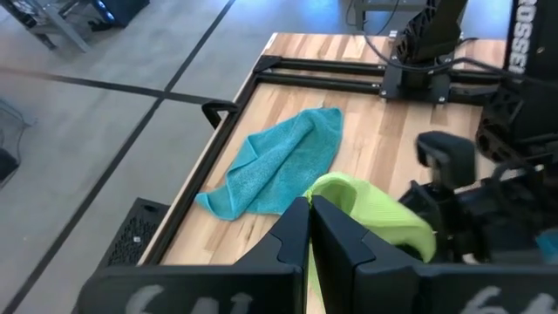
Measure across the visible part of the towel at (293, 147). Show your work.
True size ≈ 32.7 cm
Opposite edges: (219, 217), (335, 108)
Size in the image = √((335 - 219)² + (217 - 108)²) = 159 px
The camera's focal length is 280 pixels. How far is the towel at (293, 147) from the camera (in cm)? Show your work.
Distance = focal length × true size / size in the image = 280 × 32.7 / 159 = 57.6 cm
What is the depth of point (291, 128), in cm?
60.1
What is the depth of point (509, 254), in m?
0.23
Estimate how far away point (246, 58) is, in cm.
221.8
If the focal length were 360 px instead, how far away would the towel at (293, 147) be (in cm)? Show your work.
Distance = focal length × true size / size in the image = 360 × 32.7 / 159 = 74.0 cm
